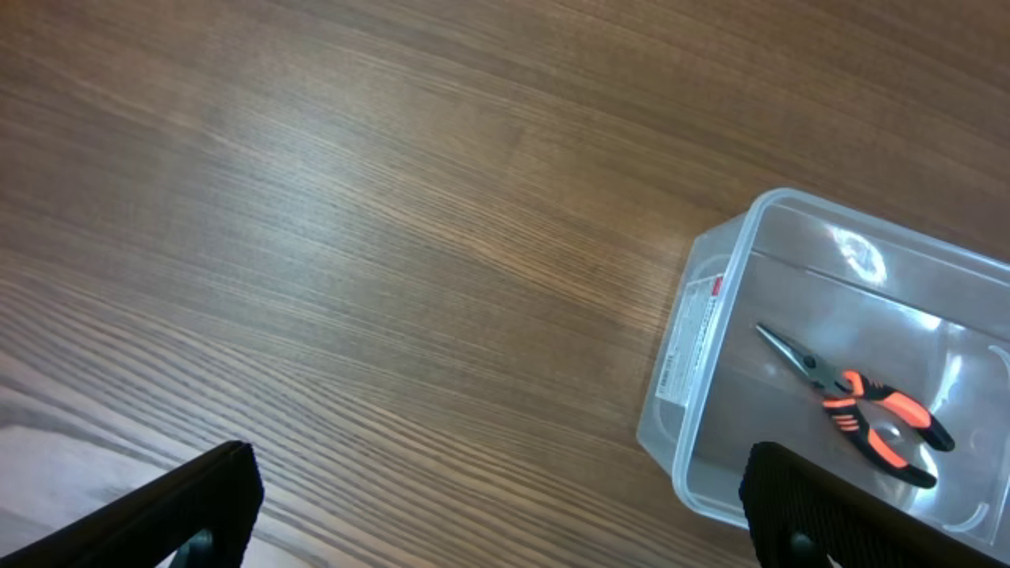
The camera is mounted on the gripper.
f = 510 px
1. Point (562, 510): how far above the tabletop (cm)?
About 0.0 cm
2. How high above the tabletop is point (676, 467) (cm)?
About 9.5 cm
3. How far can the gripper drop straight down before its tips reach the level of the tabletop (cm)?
About 26.6 cm
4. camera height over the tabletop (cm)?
About 36.3 cm
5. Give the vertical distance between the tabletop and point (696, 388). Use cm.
About 9.9 cm
